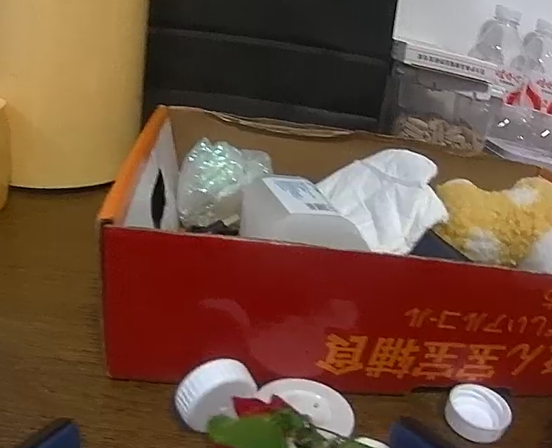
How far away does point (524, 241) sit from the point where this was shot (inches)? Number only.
11.0
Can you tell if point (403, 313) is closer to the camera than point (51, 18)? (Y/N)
Y
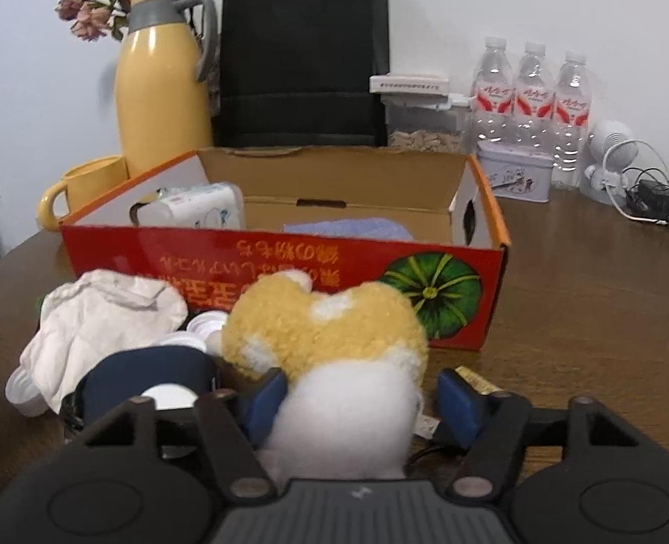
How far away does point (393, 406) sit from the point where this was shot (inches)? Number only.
4.4
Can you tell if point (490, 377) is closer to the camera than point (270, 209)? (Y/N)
Y
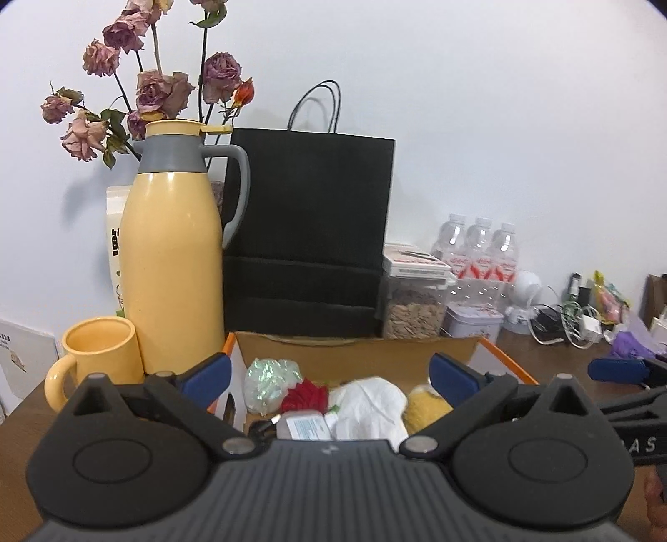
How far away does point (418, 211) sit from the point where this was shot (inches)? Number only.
23.0
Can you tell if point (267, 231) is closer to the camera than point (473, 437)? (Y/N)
N
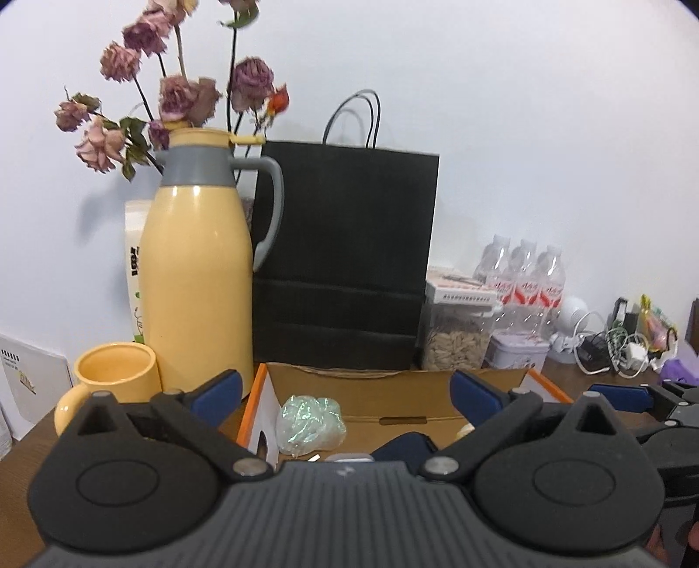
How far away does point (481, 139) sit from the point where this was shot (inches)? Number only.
20.5
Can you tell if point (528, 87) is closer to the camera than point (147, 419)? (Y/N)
N
